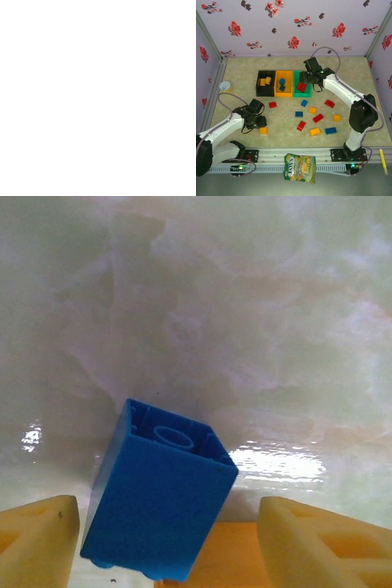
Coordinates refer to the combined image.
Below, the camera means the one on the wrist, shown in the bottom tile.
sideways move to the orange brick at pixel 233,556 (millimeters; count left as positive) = -23
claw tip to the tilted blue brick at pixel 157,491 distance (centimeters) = 1.4
